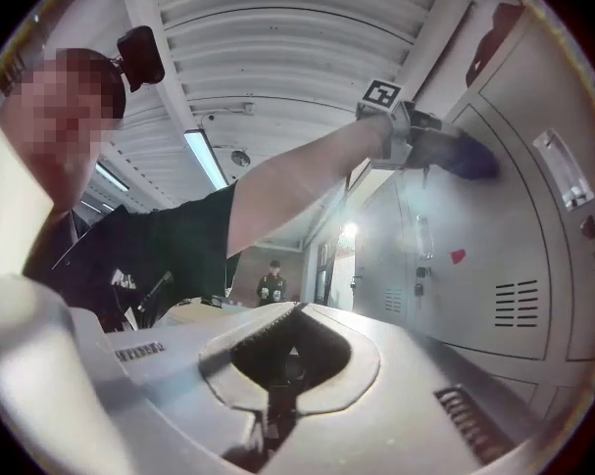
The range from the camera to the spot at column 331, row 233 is 3.22 m.
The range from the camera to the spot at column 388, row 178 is 0.42 m.
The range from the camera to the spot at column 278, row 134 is 1.35 m.
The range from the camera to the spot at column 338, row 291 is 2.55 m.
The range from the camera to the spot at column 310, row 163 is 0.21 m.
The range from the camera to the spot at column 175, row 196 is 2.78 m.
